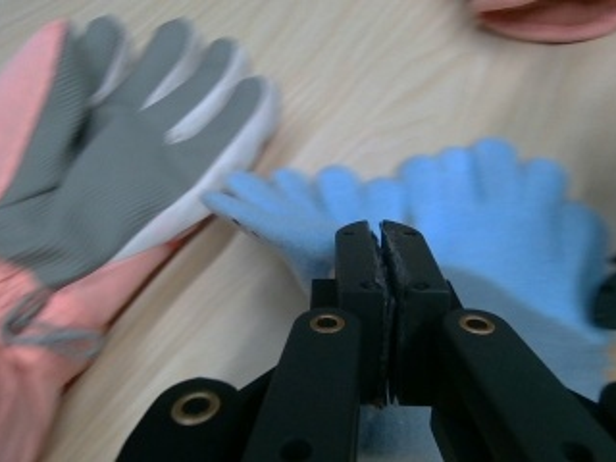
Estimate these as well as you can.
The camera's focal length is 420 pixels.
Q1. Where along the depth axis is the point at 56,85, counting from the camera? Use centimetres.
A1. That's 17.1 cm.

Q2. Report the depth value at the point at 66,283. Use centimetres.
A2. That's 14.4 cm.

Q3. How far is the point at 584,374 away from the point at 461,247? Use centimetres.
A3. Approximately 6.0 cm.

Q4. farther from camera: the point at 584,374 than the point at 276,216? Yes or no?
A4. No

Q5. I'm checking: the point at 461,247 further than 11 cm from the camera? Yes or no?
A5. Yes

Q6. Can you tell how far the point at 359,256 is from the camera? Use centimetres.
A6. Looks like 9.4 cm.

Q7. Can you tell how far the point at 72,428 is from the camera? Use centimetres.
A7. It's 15.1 cm away.

